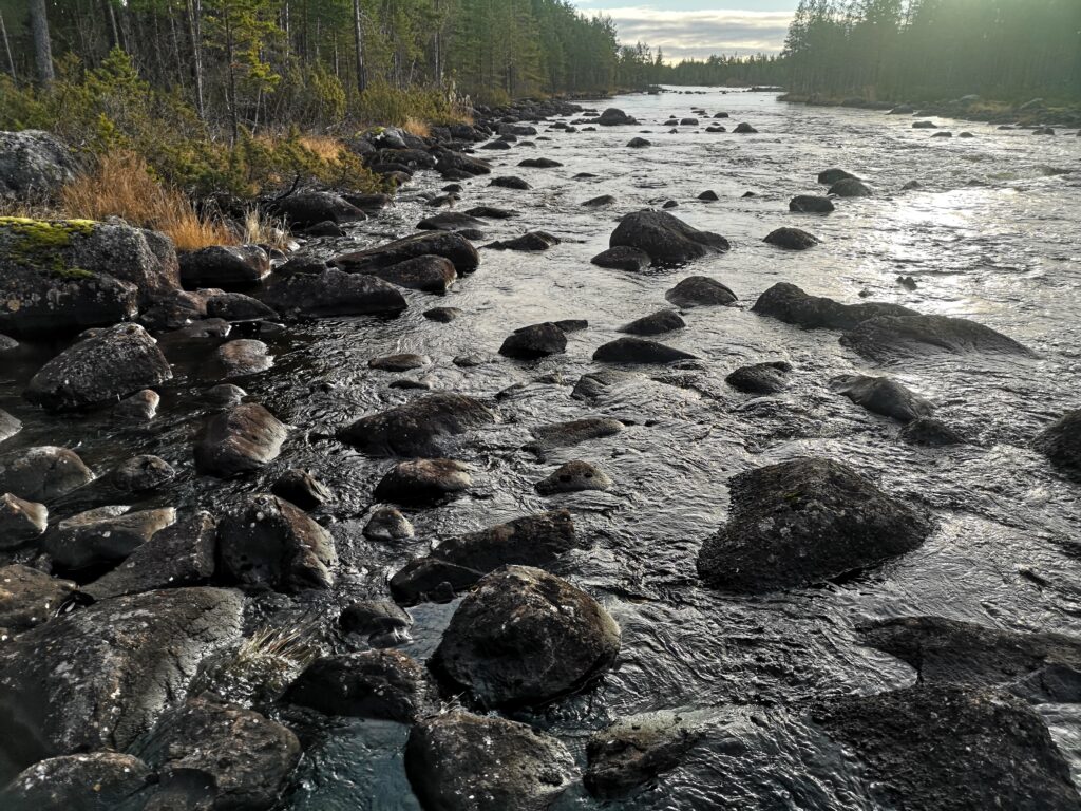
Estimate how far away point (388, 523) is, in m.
5.55
